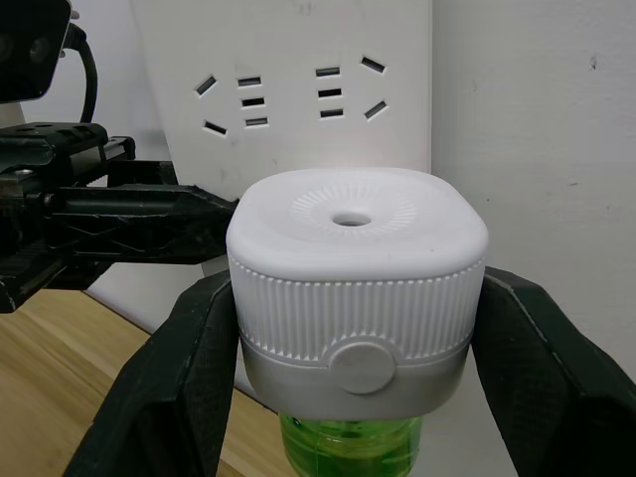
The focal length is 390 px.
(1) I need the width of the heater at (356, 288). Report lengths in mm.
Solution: About 50 millimetres.
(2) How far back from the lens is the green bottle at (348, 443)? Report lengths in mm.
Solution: Maybe 94 millimetres.
